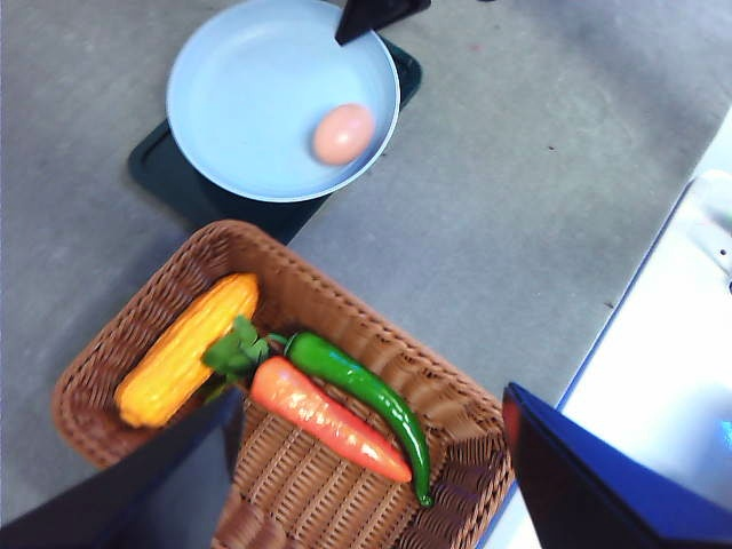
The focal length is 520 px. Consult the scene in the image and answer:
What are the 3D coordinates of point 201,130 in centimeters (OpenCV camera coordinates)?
(-16.6, -13.3, 48.5)

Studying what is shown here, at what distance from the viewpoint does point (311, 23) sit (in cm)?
52.7

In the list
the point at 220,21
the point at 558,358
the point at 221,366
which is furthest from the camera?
the point at 220,21

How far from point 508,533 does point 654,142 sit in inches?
15.75

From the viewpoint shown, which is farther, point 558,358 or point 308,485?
point 558,358

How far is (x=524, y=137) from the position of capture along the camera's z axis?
52.2 centimetres

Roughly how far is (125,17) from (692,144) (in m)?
0.595

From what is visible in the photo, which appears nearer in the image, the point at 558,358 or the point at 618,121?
the point at 558,358

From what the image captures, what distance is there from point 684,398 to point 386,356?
265mm

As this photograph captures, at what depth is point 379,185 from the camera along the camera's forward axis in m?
0.497

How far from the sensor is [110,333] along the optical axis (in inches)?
14.75

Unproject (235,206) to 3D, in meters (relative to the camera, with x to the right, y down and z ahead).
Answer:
(-0.134, -0.062, 0.477)

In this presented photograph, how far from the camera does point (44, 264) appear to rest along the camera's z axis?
45.2 centimetres

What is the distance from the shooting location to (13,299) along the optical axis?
441 mm

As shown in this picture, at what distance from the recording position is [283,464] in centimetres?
40.7

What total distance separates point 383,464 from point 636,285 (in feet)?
0.926

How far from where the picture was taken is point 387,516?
0.400m

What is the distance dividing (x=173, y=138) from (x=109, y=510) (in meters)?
0.478

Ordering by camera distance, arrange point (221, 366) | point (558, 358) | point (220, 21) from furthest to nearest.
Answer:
point (220, 21) > point (558, 358) > point (221, 366)

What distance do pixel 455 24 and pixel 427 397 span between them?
15.74 inches

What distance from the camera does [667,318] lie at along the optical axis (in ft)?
1.543

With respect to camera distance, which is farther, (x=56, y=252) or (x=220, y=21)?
(x=220, y=21)

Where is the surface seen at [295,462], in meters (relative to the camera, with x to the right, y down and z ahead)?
(-0.067, 0.148, 0.408)
